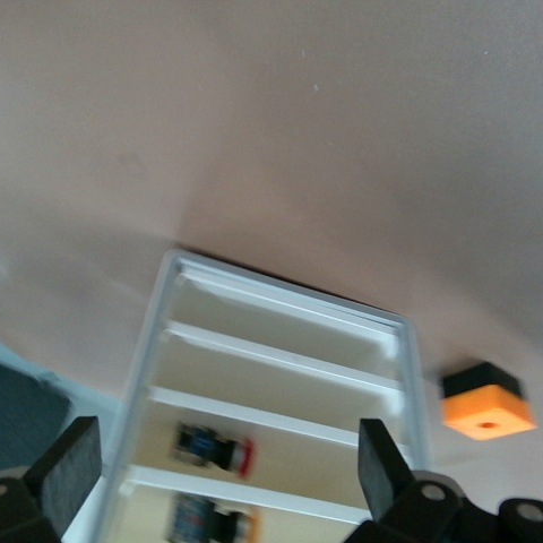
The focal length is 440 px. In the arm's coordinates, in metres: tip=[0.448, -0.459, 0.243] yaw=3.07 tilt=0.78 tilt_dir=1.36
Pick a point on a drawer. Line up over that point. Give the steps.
Drawer: pixel (276, 322)
Where the gripper would land: (287, 106)
Offset right in the image: about -0.001 m
Offset up in the image: about -0.253 m
Image right, in the arm's axes = (cos(yaw), sin(yaw)) = (cos(3.07), sin(3.07)) = (-0.997, 0.072)
Image up, in the arm's axes = (-sin(yaw), cos(yaw)) = (-0.072, -0.997)
Move = offset right * image right + offset up * image up = -0.001 * (-0.997, 0.072) + (-0.253) * (-0.072, -0.997) = (0.019, 0.252) m
New position = tip + move = (0.448, -0.459) + (0.019, 0.252) = (0.467, -0.207) m
Length of the move = sqrt(0.019^2 + 0.252^2) = 0.253 m
Already lined up (within 0.02 m)? 0.253 >= 0.02, so no
